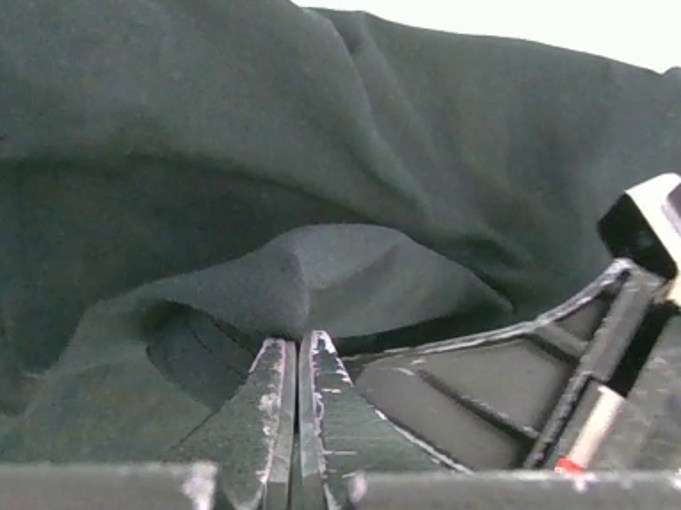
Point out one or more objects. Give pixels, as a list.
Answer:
- black t-shirt (317, 279)

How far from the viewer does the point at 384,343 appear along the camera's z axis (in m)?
0.268

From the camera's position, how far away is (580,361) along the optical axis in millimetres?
242

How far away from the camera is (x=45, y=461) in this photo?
0.206 m

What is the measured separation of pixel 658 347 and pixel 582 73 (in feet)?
0.513

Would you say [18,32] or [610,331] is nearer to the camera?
[18,32]

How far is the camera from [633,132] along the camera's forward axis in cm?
35.8

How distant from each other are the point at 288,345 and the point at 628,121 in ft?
0.926

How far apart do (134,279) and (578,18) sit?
0.256 meters

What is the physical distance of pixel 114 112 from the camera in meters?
0.204

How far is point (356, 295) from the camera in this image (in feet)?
0.820

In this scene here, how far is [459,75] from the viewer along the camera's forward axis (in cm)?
30.0

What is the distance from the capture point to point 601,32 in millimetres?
359

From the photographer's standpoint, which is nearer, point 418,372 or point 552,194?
point 418,372

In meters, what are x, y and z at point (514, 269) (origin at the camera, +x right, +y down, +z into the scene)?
(0.077, 0.006, 0.314)

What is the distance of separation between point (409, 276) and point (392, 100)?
70mm

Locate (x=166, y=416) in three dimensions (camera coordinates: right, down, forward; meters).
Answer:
(-0.058, 0.054, 0.227)

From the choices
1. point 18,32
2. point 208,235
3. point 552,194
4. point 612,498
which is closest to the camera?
point 612,498
